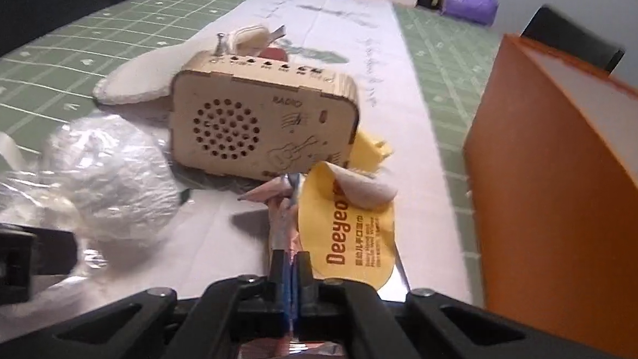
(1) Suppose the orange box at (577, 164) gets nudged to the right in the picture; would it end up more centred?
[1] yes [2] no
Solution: 2
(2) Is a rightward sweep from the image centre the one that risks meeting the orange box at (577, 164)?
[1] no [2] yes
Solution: 2
